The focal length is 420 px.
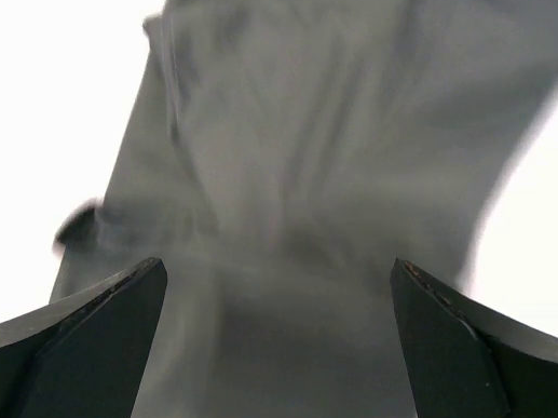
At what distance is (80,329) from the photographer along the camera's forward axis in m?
0.092

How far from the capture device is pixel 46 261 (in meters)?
0.252

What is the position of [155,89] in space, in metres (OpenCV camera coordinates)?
(-0.070, -0.068, 0.245)

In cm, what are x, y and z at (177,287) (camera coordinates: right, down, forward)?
(-5.6, 4.4, 23.5)

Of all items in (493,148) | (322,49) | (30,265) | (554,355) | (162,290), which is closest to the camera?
(554,355)

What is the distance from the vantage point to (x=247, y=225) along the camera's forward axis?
0.229 metres

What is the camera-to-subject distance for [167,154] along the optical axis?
241 millimetres

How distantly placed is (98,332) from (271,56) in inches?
6.97

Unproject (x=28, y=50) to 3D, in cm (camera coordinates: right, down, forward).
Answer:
(-15.2, -9.6, 26.3)

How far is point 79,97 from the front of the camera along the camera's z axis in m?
0.254

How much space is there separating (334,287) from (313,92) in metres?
0.104

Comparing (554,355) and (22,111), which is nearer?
(554,355)

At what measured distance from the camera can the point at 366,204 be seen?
0.218 m

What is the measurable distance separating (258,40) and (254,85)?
0.083ft

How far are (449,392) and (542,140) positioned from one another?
16.1 centimetres

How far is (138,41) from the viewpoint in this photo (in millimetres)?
249

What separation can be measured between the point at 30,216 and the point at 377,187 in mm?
203

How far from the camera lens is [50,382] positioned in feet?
0.267

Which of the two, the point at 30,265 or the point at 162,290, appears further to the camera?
the point at 30,265

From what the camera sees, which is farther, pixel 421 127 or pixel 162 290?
pixel 421 127

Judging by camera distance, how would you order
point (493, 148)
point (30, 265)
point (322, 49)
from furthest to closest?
point (30, 265) → point (322, 49) → point (493, 148)

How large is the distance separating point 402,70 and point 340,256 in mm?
101

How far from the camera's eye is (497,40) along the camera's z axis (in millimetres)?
210
